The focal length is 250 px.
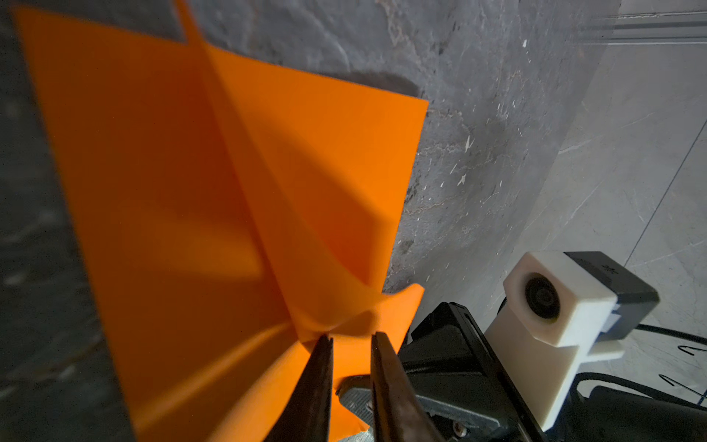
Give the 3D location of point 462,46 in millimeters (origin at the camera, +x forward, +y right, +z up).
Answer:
(107, 48, 66)

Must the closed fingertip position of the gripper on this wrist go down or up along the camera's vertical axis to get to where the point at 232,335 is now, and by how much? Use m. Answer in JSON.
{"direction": "up", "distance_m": 0.017}

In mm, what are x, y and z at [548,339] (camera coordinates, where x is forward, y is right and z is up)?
(109, 87, -54)

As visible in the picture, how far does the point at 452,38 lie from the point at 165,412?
5.87 inches

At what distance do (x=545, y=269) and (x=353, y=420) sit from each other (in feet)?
0.400

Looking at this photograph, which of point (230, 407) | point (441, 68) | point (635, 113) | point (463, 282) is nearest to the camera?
point (230, 407)

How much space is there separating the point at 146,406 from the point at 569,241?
0.729m

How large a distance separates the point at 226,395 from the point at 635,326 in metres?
0.169

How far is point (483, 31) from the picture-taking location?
0.377 feet

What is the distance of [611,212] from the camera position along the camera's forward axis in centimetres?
51.2

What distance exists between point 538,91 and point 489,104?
0.405ft

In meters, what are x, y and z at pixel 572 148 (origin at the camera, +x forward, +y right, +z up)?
(0.553, 0.494, 0.126)

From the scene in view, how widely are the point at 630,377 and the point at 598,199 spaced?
1.088ft

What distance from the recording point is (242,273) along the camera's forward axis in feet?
0.217

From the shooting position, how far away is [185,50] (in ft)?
0.142

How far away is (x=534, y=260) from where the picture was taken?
11.7 centimetres

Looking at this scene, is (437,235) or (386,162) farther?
(437,235)

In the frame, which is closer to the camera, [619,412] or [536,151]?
[619,412]

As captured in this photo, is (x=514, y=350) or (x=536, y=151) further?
(x=536, y=151)

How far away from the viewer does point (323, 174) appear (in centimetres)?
7.3

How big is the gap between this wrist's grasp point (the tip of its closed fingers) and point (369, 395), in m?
0.045

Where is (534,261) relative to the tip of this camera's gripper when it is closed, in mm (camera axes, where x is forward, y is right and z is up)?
(23, 87, 28)

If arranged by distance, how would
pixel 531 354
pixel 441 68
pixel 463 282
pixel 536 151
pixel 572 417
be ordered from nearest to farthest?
pixel 441 68, pixel 531 354, pixel 572 417, pixel 463 282, pixel 536 151

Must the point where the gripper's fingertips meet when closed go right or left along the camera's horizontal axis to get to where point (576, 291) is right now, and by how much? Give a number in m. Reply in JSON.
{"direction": "right", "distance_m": 0.092}

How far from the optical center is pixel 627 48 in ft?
1.630

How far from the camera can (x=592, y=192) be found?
0.532 meters

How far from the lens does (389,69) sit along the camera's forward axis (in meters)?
0.081
